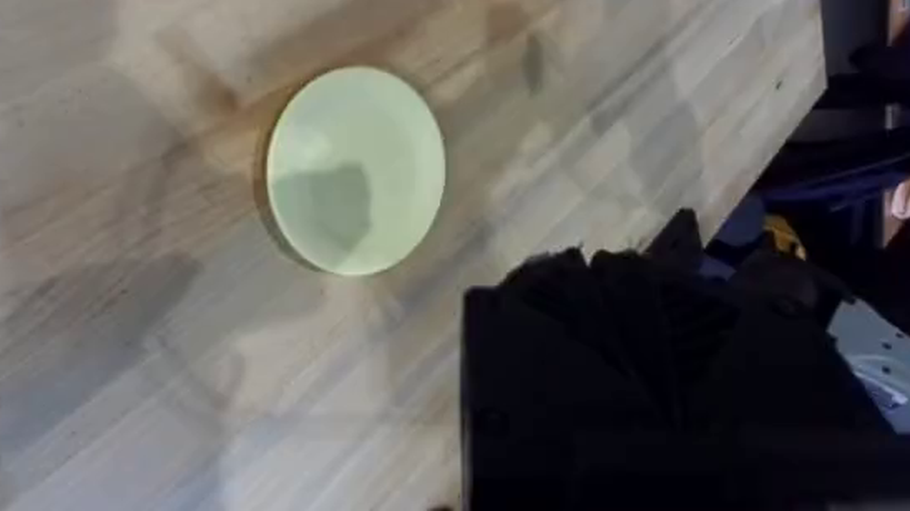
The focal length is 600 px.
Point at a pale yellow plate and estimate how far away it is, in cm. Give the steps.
Location: (356, 168)
Edges: (355, 68), (355, 274)
Apparent size = 274 - 68 = 206 px
Real size ≈ 11.3 cm
Depth = focal length * real size / apparent size = 600 * 11.3 / 206 = 32.9 cm
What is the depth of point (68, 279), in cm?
25.0
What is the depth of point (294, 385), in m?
0.33
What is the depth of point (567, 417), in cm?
12.6
